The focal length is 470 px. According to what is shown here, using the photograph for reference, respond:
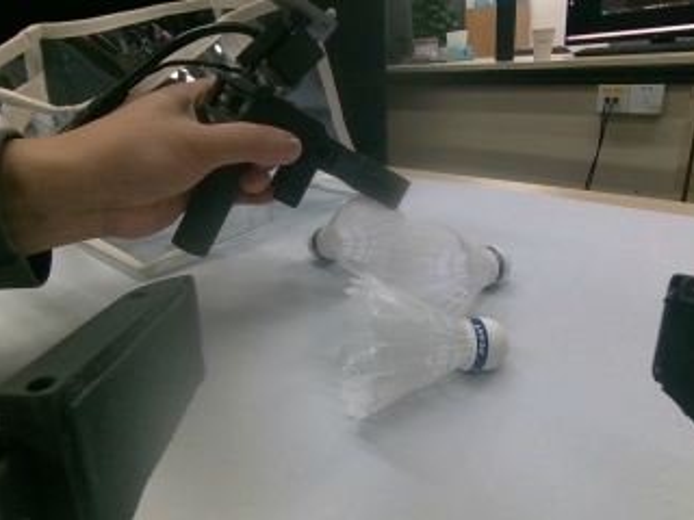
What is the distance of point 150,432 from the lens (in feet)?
0.25

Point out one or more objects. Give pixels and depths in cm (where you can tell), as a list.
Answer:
- clear plastic zip bag (90, 66)
- shuttlecock (361, 230): 30.8 cm

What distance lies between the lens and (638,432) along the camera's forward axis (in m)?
0.18

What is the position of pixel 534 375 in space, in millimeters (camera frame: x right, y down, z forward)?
(90, 56, 218)

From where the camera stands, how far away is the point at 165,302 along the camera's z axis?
8.2 cm

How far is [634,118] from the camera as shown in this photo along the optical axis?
4.225 ft

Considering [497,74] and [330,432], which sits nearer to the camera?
[330,432]

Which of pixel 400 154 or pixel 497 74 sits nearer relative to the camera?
pixel 497 74

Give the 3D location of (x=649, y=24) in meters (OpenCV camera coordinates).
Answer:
(1.031, -0.803, 1.515)

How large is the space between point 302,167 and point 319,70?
187 mm

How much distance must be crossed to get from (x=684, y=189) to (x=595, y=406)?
4.593ft

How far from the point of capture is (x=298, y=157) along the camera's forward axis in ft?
0.91

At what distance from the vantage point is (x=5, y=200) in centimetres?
23.1

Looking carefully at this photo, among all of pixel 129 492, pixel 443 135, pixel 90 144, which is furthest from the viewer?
pixel 443 135

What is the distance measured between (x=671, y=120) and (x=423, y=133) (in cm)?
82.2

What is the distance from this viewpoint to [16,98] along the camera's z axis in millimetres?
299

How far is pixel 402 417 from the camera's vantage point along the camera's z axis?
0.20m

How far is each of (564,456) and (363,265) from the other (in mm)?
167
